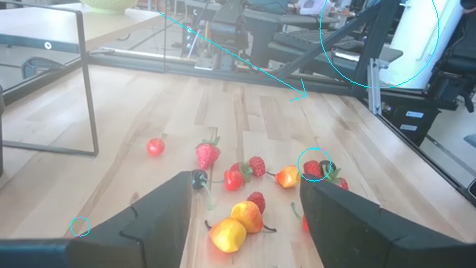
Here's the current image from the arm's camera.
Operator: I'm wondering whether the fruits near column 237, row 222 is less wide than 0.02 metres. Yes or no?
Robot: No
